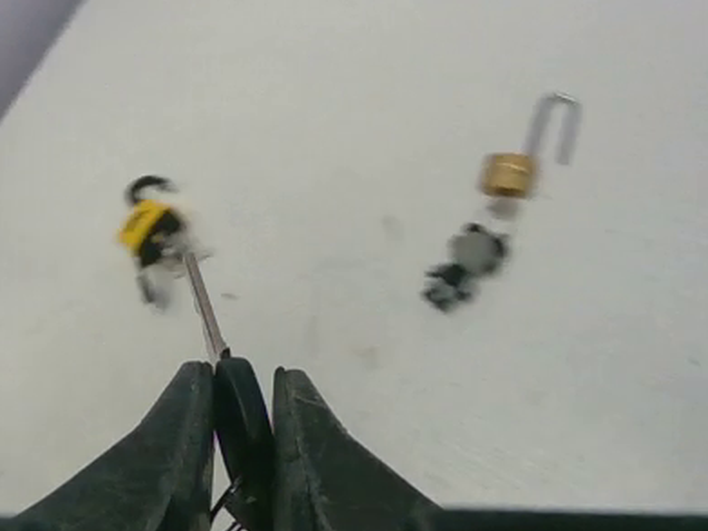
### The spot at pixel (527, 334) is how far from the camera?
485 millimeters

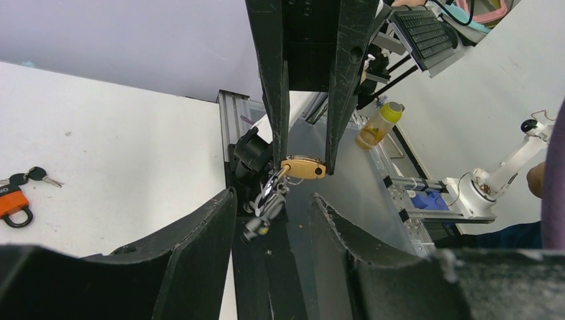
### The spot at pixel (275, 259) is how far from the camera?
583 millimeters

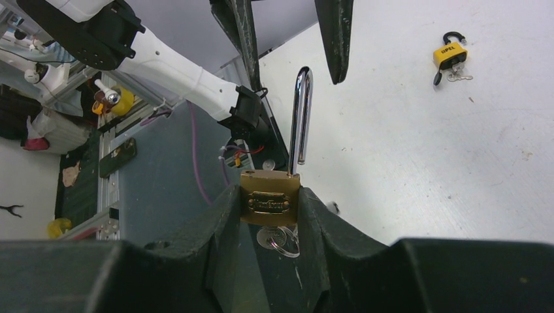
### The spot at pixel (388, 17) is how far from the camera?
647 millimeters

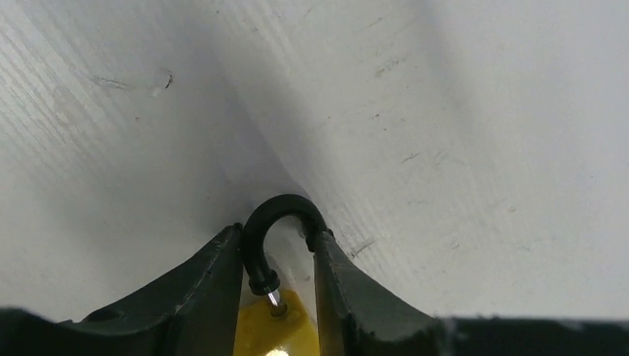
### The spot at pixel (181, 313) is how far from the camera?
72 millimeters

